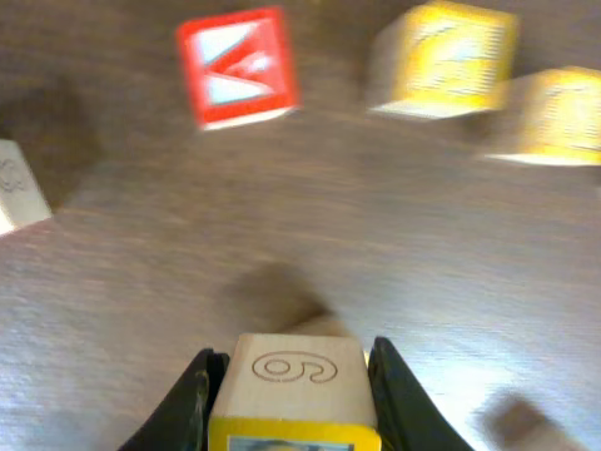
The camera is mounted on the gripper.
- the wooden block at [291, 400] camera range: 7.0 centimetres
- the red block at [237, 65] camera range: 13.0 centimetres
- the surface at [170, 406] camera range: 6.2 centimetres
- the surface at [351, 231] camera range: 18.1 centimetres
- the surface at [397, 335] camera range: 19.2 centimetres
